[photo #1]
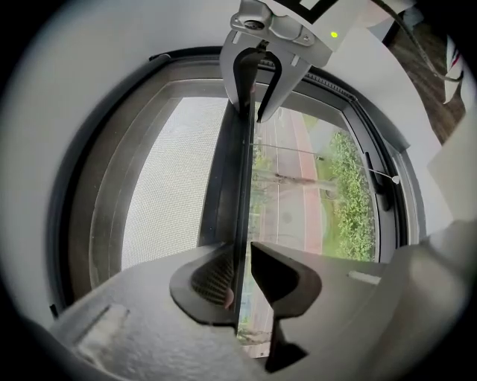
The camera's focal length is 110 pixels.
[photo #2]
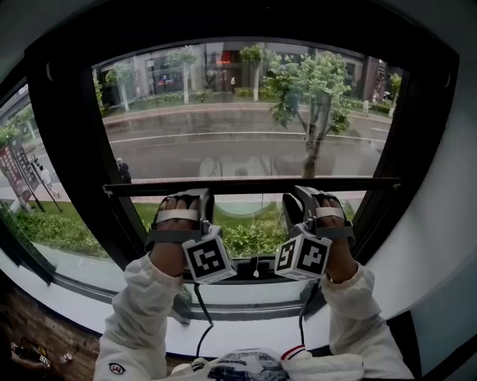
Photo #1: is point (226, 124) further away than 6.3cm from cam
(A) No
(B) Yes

B

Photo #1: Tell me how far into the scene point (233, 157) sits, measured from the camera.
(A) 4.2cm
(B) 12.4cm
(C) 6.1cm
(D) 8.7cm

B

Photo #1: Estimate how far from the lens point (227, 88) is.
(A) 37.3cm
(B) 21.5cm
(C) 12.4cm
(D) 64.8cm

C

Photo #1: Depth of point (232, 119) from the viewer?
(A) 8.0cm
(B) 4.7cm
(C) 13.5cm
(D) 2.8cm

C

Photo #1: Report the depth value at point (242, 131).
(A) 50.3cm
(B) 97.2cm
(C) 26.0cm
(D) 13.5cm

D

